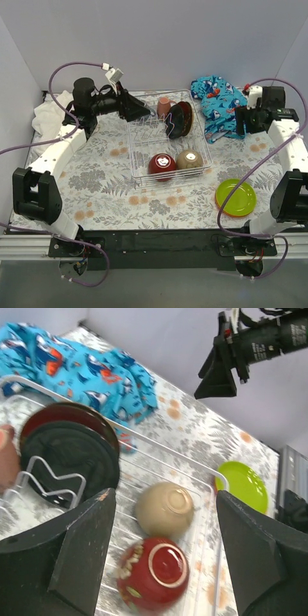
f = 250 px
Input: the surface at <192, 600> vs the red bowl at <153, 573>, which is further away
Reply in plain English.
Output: The surface at <192, 600> is further away.
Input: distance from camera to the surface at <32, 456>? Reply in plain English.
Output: Its depth is about 37.4cm.
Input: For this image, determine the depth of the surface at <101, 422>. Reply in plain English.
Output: That's 37.6cm.
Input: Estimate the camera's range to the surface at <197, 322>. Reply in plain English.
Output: It's about 66.0cm away.
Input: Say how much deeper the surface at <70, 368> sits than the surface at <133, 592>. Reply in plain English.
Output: That's about 19.7cm.
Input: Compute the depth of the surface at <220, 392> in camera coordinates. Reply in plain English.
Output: It's about 44.3cm away.
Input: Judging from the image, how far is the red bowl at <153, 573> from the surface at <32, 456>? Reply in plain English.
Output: About 23.9cm.
